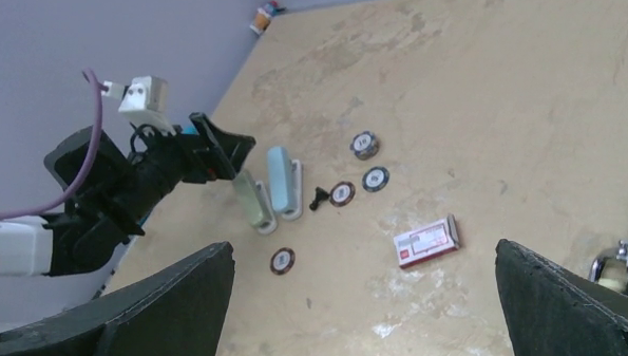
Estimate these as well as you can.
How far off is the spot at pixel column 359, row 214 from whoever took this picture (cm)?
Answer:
59.8
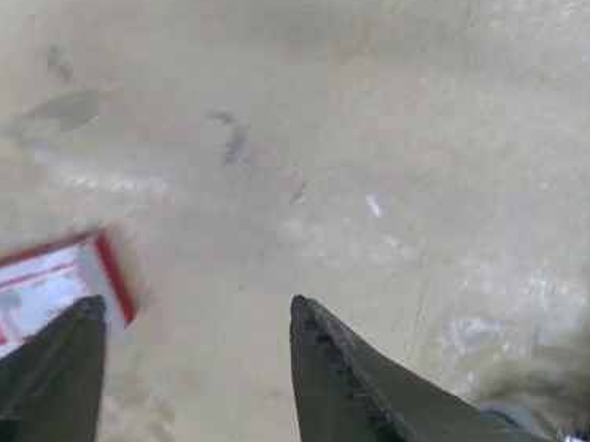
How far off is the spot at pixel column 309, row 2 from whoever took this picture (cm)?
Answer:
22.6
